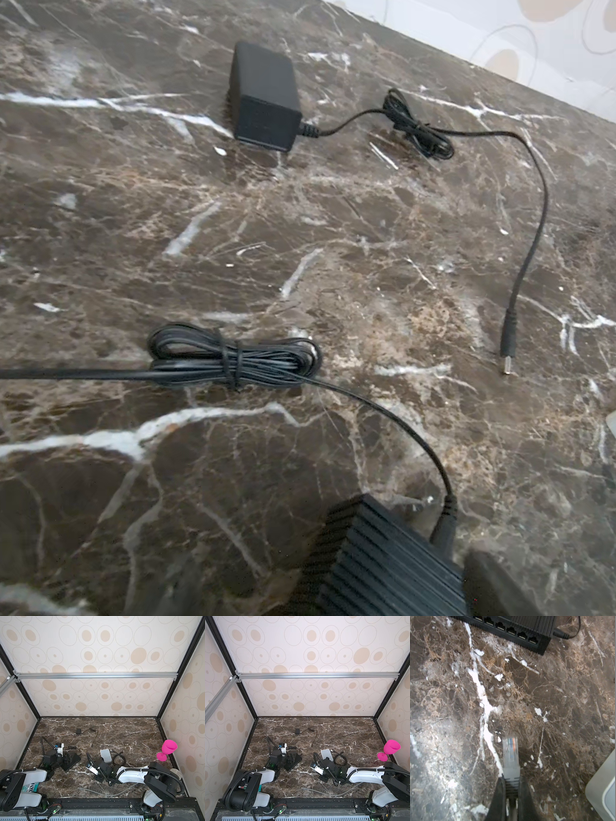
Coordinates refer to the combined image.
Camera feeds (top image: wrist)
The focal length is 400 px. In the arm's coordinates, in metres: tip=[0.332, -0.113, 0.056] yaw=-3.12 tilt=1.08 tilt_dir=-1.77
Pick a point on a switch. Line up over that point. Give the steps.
Switch: pixel (382, 609)
Where the gripper would land: (270, 591)
Gap right in the picture ≈ 0.028 m
Gap up in the picture ≈ -0.006 m
Picture right, in the arm's axes = (cos(yaw), sin(yaw)) = (cos(-3.12), sin(-3.12)) = (-1.000, -0.022)
Picture up, in the arm's axes = (-sin(yaw), cos(yaw)) = (0.022, -1.000)
Move = gap right × picture right + gap up × picture up = 0.028 × (-1.000, -0.022) + (-0.006) × (0.022, -1.000) = (-0.028, 0.005) m
New position = tip + move = (0.332, -0.113) + (-0.028, 0.005) = (0.304, -0.108) m
Distance to move = √((-0.028)² + 0.005²) = 0.028 m
Already lined up (within 0.02 m)? 0.028 ≥ 0.02, so no
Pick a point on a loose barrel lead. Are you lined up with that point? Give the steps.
Loose barrel lead: pixel (509, 356)
Where the gripper would land: (270, 591)
Gap right in the picture ≈ 0.127 m
Gap up in the picture ≈ 0.109 m
Picture right, in the arm's axes = (cos(yaw), sin(yaw)) = (cos(-3.12), sin(-3.12)) = (-1.000, -0.022)
Picture up, in the arm's axes = (-sin(yaw), cos(yaw)) = (0.022, -1.000)
Move = gap right × picture right + gap up × picture up = 0.127 × (-1.000, -0.022) + 0.109 × (0.022, -1.000) = (-0.125, -0.112) m
New position = tip + move = (0.332, -0.113) + (-0.125, -0.112) = (0.207, -0.225) m
Distance to move = √((-0.125)² + (-0.112)²) = 0.168 m
Lined up (within 0.02 m)? 0.168 ≥ 0.02, so no
